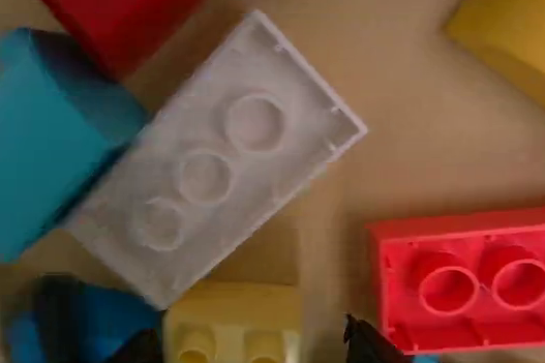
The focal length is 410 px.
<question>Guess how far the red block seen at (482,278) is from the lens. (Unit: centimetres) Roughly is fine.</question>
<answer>About 9 centimetres.</answer>
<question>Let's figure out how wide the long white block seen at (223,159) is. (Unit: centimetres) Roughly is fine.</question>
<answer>About 3 centimetres.</answer>
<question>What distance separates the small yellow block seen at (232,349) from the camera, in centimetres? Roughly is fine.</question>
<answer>About 9 centimetres.</answer>
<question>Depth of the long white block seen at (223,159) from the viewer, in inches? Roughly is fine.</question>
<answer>About 3 inches.</answer>
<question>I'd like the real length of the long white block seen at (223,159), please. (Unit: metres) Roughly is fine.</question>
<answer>About 0.06 metres.</answer>
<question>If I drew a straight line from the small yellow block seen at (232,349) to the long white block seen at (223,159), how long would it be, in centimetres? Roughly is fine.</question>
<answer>About 4 centimetres.</answer>
